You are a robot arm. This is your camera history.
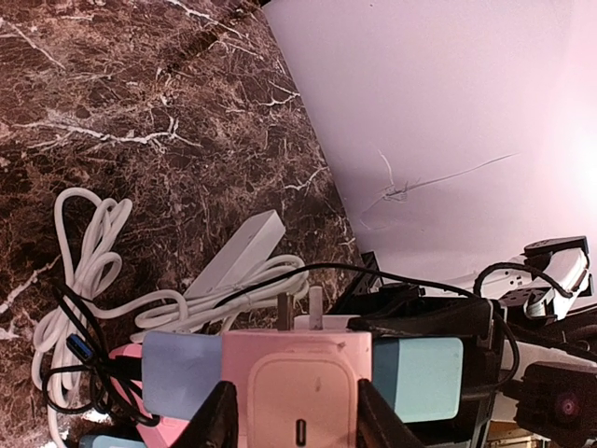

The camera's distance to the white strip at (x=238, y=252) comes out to 335 millimetres.
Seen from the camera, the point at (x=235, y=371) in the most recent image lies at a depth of 103 millimetres.
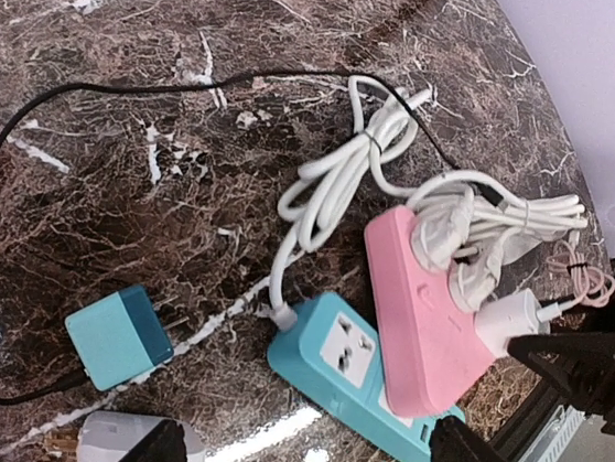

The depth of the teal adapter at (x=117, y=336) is 160 millimetres.
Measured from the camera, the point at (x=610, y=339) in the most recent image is 174 millimetres away.
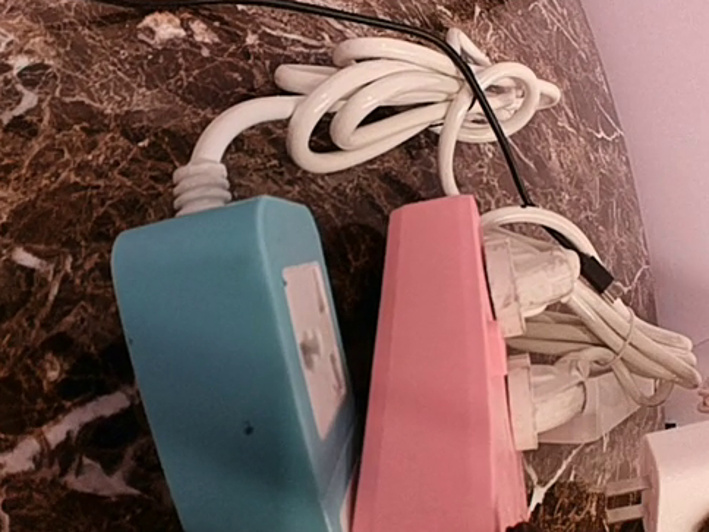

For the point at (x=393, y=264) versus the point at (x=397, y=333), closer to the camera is the point at (x=397, y=333).
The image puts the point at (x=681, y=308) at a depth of 600 millimetres.
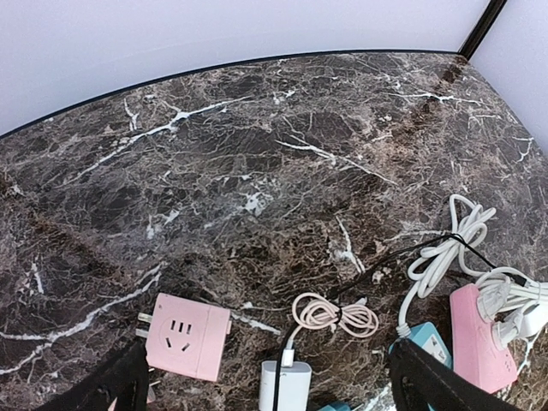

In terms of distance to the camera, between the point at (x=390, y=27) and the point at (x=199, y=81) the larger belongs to the point at (x=390, y=27).
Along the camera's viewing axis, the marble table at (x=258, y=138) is 370 millimetres out.
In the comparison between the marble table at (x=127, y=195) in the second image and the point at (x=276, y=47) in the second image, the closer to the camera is the marble table at (x=127, y=195) in the second image.
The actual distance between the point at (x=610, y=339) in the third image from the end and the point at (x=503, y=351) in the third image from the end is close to 77 millimetres.
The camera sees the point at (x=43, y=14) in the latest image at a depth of 244 millimetres.
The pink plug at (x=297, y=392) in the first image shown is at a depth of 74 millimetres.
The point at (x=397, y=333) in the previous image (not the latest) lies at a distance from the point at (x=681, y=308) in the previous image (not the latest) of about 652 millimetres.
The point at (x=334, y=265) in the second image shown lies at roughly 258 millimetres from the camera.
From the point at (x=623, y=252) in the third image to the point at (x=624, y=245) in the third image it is 15 millimetres.
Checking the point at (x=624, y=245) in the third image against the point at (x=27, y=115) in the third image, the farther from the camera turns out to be the point at (x=624, y=245) in the third image.
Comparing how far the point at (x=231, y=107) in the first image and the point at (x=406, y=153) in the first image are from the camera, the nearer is the point at (x=231, y=107) in the first image.
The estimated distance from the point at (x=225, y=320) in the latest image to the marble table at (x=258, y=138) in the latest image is 236 millimetres.
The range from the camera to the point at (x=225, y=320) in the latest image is 211 millimetres.
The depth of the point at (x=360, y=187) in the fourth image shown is 355 millimetres.
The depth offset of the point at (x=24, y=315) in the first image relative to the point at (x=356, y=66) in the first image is -488 millimetres.
